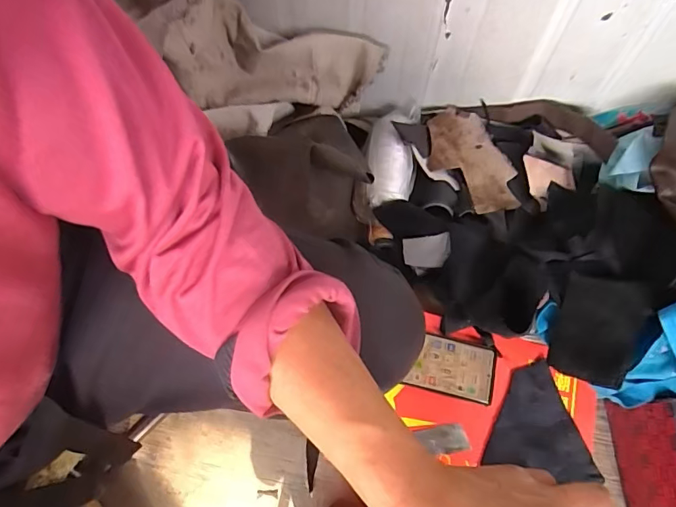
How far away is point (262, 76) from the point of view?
2.120ft

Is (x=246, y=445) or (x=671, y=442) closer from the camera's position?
(x=671, y=442)

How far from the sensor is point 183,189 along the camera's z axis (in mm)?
272

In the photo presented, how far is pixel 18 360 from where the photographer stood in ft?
0.888

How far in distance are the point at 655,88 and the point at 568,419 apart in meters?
0.442

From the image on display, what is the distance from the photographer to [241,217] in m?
0.297

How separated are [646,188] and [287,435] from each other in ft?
2.004

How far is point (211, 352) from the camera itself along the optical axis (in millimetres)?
313

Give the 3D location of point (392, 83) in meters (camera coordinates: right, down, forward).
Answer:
(0.086, -0.271, 0.728)

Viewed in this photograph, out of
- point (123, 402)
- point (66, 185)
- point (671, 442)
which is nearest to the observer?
point (66, 185)

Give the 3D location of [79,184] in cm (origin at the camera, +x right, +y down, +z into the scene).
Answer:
(-12.4, -3.3, 22.1)

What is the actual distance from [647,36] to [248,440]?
0.751m

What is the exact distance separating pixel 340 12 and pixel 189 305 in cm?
50.3

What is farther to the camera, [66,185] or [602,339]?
[602,339]

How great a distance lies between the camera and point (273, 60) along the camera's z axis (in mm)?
635

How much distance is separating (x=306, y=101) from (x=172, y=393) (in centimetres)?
42.3

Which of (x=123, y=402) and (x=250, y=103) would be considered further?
(x=250, y=103)

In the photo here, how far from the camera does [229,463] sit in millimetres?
681

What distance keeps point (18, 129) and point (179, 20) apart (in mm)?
367

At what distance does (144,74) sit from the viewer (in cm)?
24.3

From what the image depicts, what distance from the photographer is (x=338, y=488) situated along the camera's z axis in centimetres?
65.5

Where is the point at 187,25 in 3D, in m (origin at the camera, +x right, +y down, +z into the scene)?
(-0.162, -0.245, 0.494)

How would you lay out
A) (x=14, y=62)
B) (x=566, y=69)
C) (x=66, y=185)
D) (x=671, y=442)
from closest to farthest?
(x=14, y=62) → (x=66, y=185) → (x=671, y=442) → (x=566, y=69)
